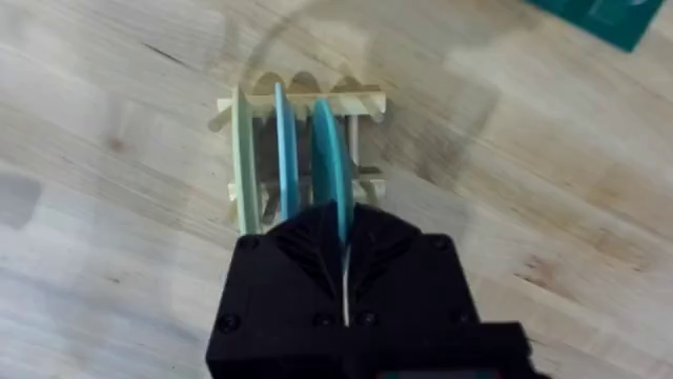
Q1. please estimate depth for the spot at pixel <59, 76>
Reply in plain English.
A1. That's 0.29 meters.

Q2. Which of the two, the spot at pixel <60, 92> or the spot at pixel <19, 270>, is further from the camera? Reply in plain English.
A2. The spot at pixel <19, 270> is more distant.

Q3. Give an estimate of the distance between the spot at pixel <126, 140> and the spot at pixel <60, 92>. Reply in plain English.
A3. About 0.06 meters, straight-line.

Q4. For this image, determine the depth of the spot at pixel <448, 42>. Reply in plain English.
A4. It's about 0.29 meters away.

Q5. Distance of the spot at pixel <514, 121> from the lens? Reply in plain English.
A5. Around 0.31 meters.

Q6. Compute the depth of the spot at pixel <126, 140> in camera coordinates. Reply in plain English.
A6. About 0.31 meters.

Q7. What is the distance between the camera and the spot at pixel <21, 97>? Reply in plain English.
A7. Looks like 0.29 meters.

